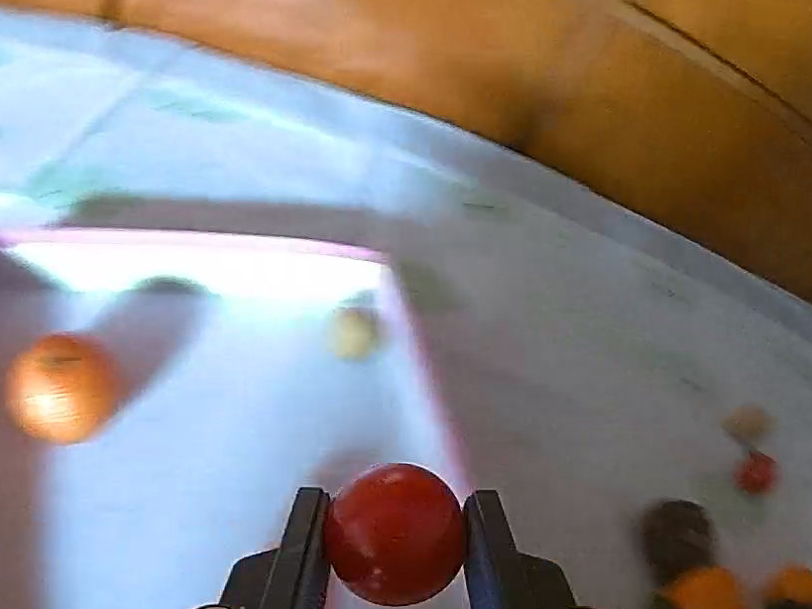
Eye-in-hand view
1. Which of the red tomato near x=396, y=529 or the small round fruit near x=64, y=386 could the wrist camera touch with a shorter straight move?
The red tomato
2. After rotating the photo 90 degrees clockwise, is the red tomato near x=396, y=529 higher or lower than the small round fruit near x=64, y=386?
Lower
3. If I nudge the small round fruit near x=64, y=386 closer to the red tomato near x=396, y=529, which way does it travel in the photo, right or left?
Right
